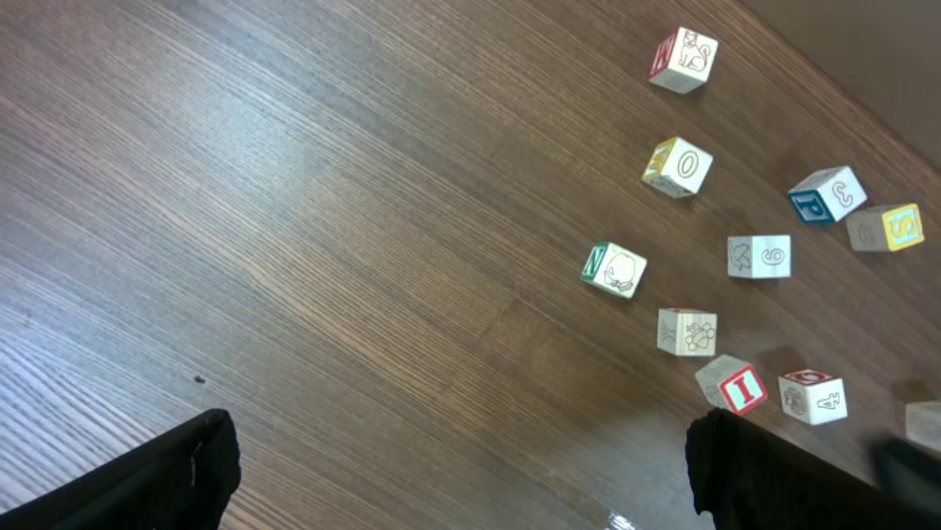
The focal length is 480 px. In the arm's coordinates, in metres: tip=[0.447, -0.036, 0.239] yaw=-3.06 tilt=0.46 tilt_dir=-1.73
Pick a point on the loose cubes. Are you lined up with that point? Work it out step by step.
Loose cubes: pixel (687, 330)
Where the gripper would land: (429, 308)
Error right in the picture ~ 0.180 m
Error up in the picture ~ -0.014 m
Picture right, in the arm's axes = (cos(yaw), sin(yaw)) = (cos(-3.06), sin(-3.06)) = (-0.997, -0.082)
Picture up, in the arm's axes = (-sin(yaw), cos(yaw)) = (0.082, -0.997)
Move = error right * picture right + error up * picture up = 0.180 * (-0.997, -0.082) + (-0.014) * (0.082, -0.997) = (-0.181, -0.001) m
Goal = tip + move = (0.447, -0.036) + (-0.181, -0.001) = (0.266, -0.037) m
Distance to move = sqrt((-0.181)**2 + (-0.001)**2) = 0.181 m
Lined up (within 0.02 m)? 0.181 >= 0.02, so no
